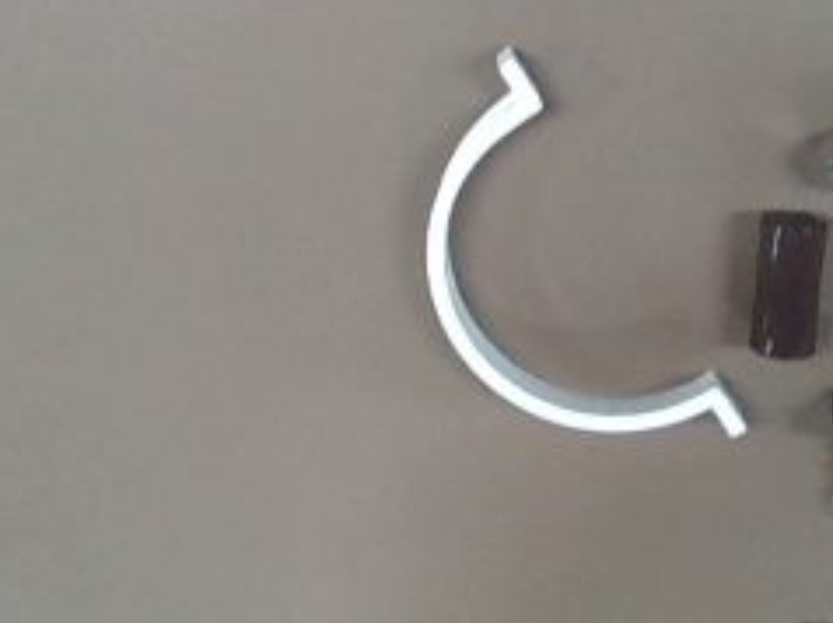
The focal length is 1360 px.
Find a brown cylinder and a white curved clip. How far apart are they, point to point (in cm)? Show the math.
Brown cylinder: pixel (792, 236), depth ≈ 58.1 cm
White curved clip: pixel (512, 383), depth ≈ 60.9 cm
Difference across the image ≈ 13.7 cm
Depth difference = 60.9 − 58.1 = 2.8 cm
Distance = √(difference across the image² + depth difference²) = √(13.7² + 2.8²) = 14.0 cm
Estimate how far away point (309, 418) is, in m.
0.64
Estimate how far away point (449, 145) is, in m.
0.60
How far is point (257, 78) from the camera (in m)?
0.60
